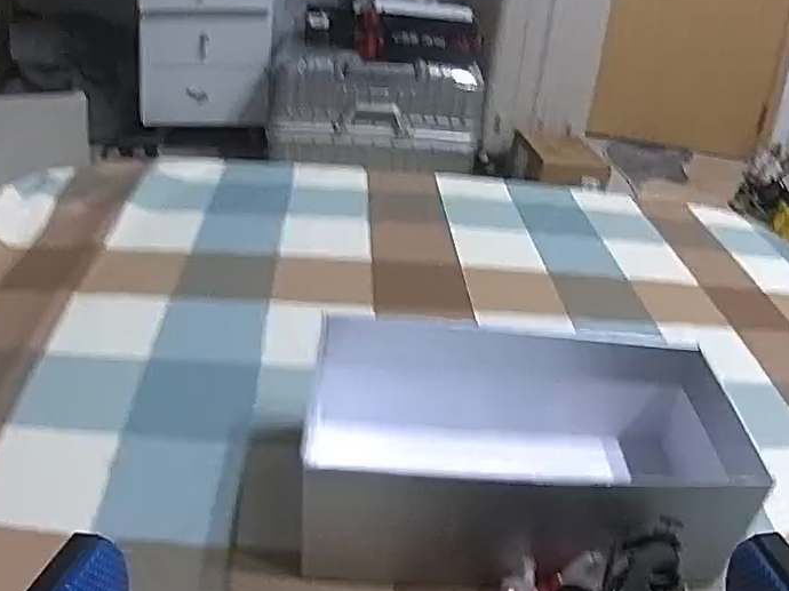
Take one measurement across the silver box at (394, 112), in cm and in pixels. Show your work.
Actual size ≈ 47.0 cm
Edge pixels: (270, 101), (482, 120)
Size in the image = sqrt((482 - 270)^2 + (120 - 101)^2) = 213 px
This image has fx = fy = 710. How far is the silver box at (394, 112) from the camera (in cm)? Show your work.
Depth = focal length * actual size / size in the image = 710 * 47.0 / 213 = 156.7 cm
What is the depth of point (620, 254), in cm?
55.0
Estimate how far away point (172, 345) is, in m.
0.380
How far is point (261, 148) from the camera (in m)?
1.763
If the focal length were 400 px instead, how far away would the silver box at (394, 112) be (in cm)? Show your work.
Depth = focal length * actual size / size in the image = 400 * 47.0 / 213 = 88.3 cm
